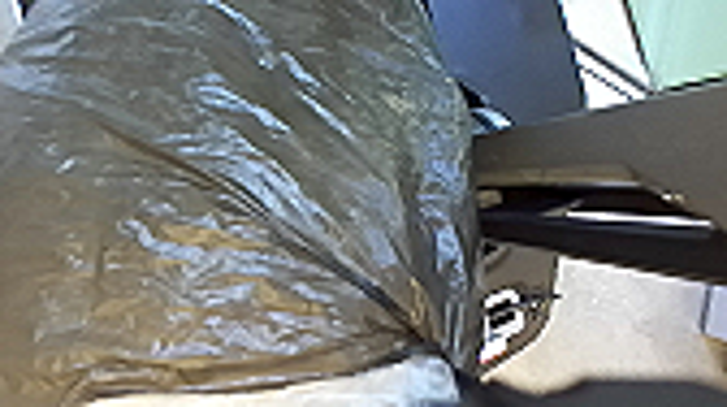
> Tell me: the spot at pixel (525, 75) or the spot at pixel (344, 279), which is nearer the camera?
The spot at pixel (344, 279)
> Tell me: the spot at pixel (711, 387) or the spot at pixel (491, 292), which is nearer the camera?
The spot at pixel (711, 387)
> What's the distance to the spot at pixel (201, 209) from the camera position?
Approx. 11.9 centimeters
